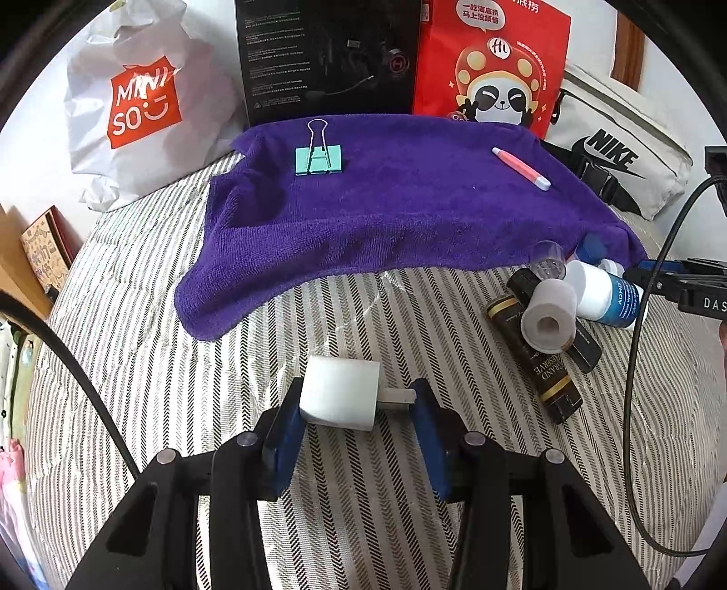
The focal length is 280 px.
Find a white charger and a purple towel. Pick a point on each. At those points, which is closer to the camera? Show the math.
White charger: at (341, 396), depth ≈ 9.7 cm
Purple towel: at (422, 193), depth ≈ 21.0 cm
Depths: 9.7 < 21.0
Closer to the camera: white charger
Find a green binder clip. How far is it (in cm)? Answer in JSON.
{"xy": [311, 160], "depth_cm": 22.0}
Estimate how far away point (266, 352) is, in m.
0.136
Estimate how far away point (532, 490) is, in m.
0.059
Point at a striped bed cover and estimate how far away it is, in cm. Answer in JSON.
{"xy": [359, 517], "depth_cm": 9.3}
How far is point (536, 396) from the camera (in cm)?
12.1
